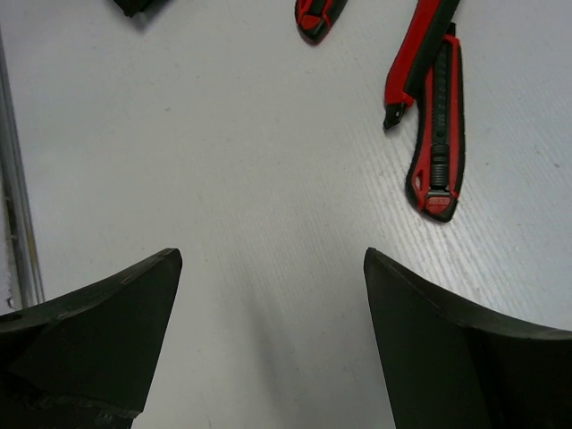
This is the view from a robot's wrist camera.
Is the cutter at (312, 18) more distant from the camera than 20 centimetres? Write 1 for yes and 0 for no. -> 1
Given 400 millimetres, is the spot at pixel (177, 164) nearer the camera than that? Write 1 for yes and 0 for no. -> 1
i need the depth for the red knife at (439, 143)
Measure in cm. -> approximately 26.0 centimetres
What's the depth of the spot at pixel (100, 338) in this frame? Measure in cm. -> approximately 8.7 centimetres
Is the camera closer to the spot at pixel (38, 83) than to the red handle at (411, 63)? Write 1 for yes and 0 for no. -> 0
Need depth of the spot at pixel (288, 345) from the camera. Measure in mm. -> approximately 288 millimetres
